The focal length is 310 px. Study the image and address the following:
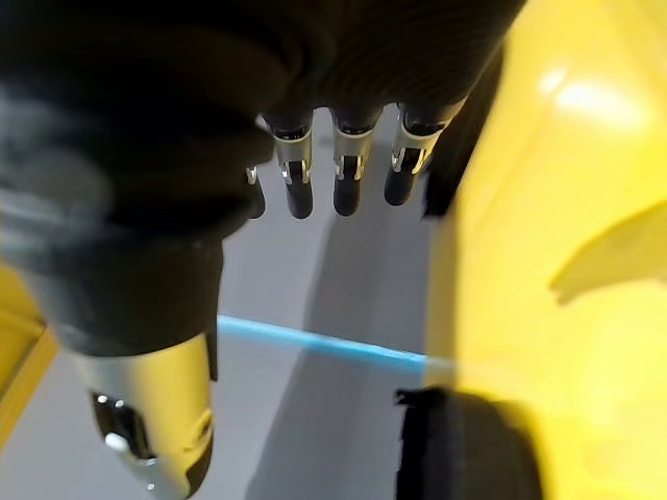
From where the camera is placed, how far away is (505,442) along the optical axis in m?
0.212

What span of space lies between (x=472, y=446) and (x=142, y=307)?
226 mm

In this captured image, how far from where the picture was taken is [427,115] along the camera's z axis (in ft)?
0.352

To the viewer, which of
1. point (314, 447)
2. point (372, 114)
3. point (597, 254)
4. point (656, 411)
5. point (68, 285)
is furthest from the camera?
point (314, 447)

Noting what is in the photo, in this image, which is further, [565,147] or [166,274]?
[565,147]

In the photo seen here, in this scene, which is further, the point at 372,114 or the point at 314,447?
the point at 314,447

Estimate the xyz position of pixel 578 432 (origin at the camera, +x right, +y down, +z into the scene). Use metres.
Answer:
(0.170, 0.116, 0.209)

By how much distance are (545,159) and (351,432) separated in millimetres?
690

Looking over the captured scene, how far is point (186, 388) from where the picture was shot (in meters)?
0.081

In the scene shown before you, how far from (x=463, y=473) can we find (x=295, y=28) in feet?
0.823

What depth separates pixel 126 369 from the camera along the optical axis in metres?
0.072

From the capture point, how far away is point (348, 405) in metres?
0.784

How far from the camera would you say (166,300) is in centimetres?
6.7

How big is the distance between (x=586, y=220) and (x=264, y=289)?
2.757 feet

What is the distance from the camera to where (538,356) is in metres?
0.261

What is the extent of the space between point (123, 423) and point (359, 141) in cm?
15.8

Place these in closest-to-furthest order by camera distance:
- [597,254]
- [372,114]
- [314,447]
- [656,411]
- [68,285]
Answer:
[68,285] < [372,114] < [656,411] < [597,254] < [314,447]

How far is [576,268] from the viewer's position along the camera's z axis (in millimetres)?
246

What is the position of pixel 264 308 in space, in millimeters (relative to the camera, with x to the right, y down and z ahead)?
(-180, 146, 947)

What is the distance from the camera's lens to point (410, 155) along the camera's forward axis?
0.535ft

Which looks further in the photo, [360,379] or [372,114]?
[360,379]

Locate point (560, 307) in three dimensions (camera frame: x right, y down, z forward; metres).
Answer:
(0.188, 0.038, 0.252)

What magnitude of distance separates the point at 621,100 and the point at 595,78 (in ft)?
0.147
